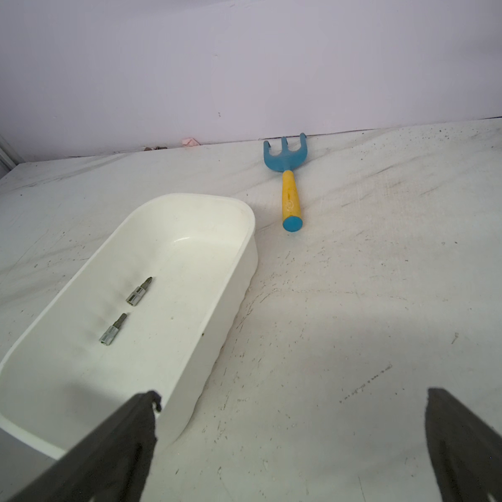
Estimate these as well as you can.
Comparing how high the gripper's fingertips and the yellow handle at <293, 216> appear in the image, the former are lower.
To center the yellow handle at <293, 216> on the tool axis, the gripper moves 5 mm to the right and 39 mm down.
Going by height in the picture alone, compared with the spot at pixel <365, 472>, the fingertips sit higher.
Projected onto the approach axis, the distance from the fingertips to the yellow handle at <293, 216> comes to 266 mm.
